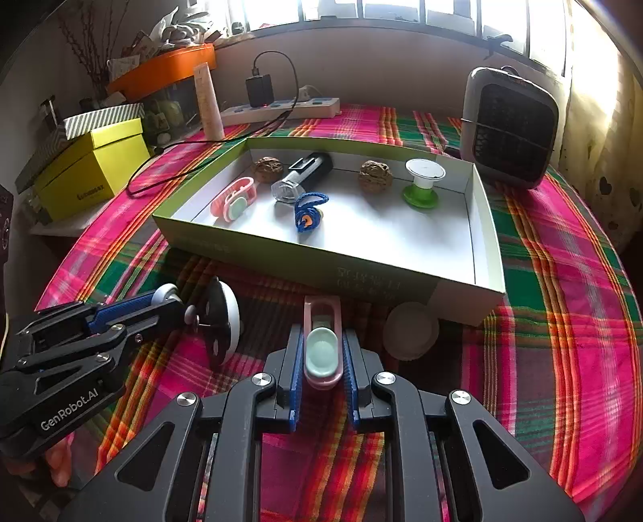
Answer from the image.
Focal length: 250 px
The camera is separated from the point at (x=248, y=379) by 0.078m.
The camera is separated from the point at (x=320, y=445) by 0.093m.
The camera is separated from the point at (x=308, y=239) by 0.177m.
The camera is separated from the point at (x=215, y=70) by 0.440m.
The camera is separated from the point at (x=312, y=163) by 0.209m.
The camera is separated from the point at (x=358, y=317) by 0.135m.
